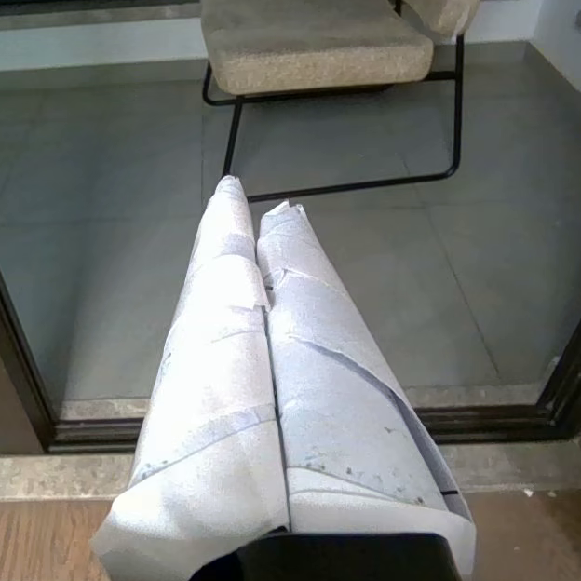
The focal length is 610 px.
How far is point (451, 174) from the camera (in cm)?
171.0
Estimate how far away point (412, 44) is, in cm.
145.9
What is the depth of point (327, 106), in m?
2.000
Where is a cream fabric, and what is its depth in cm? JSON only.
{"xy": [306, 33], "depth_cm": 151.9}
